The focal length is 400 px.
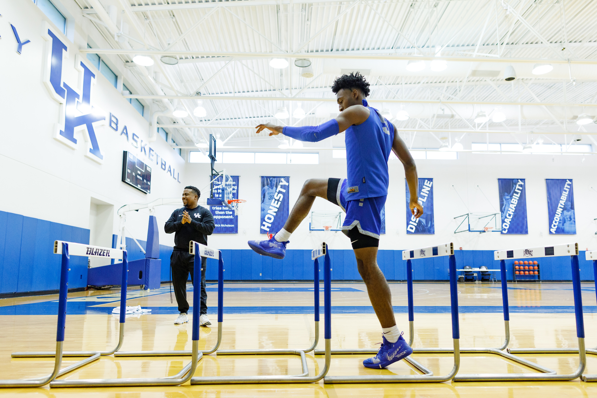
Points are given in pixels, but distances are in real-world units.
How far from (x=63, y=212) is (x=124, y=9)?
4318mm

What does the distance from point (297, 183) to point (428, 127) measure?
6.35 m

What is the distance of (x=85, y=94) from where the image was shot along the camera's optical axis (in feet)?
30.2

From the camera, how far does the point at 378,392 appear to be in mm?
1884

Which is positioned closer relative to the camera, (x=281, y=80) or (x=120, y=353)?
(x=120, y=353)

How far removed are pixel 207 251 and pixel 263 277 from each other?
49.9 feet

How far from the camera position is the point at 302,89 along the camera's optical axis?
10.6m

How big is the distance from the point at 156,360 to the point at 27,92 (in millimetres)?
6835

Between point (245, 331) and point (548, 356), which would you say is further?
point (245, 331)

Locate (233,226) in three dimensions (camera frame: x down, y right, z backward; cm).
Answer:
(120, -287, -1777)

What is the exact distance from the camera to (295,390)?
190 centimetres

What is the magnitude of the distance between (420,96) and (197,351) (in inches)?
573

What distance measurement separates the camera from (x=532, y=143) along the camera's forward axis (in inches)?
656

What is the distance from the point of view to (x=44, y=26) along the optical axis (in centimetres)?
764

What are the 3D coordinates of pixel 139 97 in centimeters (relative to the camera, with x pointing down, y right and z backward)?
(-284, -446, -1130)

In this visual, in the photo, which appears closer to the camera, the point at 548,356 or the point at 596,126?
the point at 548,356

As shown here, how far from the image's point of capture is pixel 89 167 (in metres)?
9.52

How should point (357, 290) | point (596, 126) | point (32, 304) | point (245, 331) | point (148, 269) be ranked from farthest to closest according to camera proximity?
point (596, 126) → point (357, 290) → point (148, 269) → point (32, 304) → point (245, 331)

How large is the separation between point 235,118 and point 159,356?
1397cm

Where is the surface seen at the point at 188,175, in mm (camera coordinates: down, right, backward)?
(-1064, -5049, -18422)

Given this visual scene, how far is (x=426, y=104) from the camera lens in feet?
46.7

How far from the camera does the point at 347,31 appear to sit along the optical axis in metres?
10.4

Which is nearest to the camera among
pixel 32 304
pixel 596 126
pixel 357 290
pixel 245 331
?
pixel 245 331
